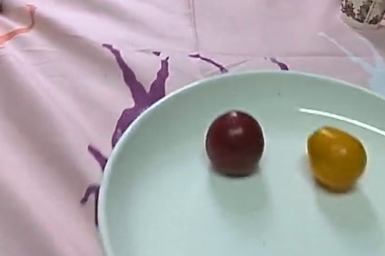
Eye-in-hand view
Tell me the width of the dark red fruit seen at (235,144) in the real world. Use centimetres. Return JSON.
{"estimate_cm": 3.8}

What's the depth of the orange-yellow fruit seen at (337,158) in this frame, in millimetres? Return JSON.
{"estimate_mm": 283}

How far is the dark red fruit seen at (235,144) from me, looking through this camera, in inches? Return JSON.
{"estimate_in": 11.1}

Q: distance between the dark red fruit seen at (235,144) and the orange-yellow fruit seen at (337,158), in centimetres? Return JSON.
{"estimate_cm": 6.8}

